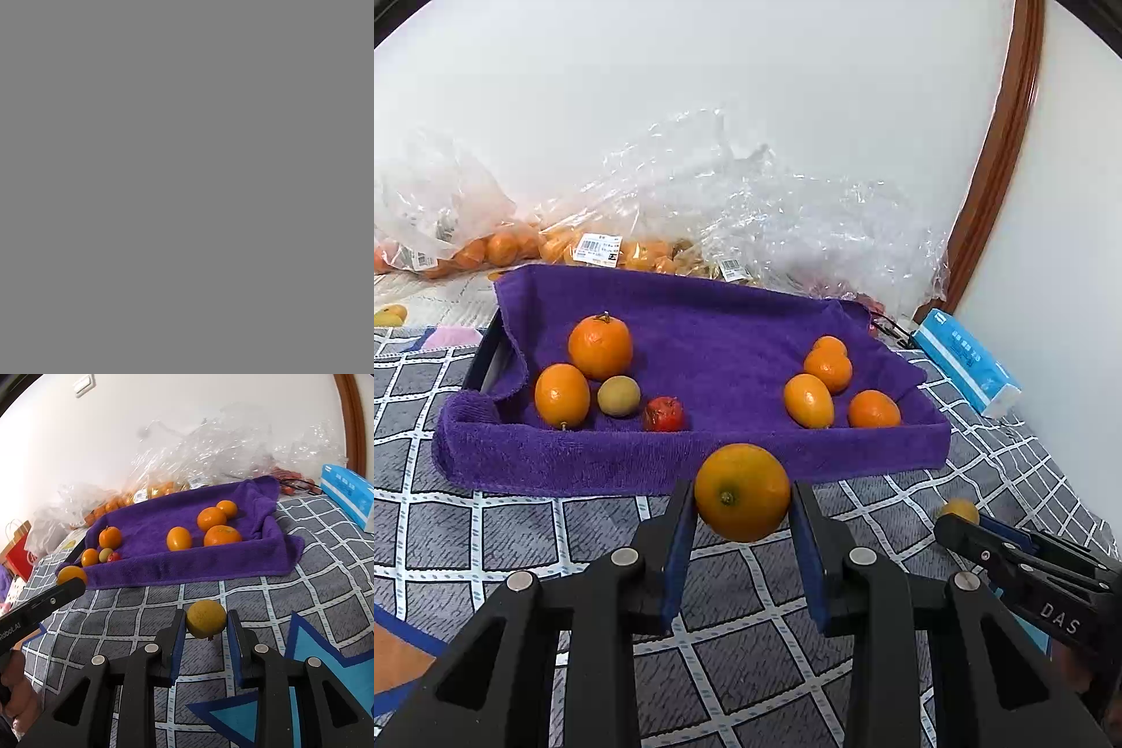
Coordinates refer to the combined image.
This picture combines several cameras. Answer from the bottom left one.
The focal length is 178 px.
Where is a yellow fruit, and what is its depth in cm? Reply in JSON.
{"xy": [206, 622], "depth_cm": 10.6}
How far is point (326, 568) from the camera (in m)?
0.150
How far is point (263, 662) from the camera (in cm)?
7.0
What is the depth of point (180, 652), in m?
0.088
